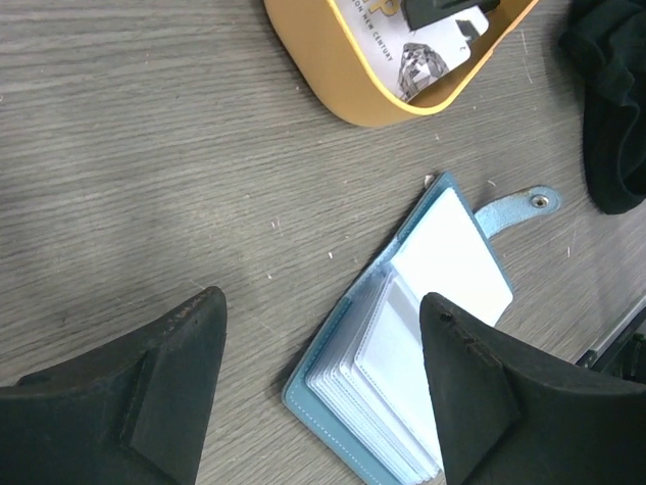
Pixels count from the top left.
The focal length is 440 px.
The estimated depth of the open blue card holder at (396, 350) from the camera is twenty-one centimetres.
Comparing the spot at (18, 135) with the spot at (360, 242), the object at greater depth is the spot at (360, 242).
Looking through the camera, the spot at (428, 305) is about thirteen centimetres away.
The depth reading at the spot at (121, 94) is sixteen centimetres.
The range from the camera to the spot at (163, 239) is sixteen centimetres.
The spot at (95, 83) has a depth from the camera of fifteen centimetres.
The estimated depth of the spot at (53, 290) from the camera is fourteen centimetres.
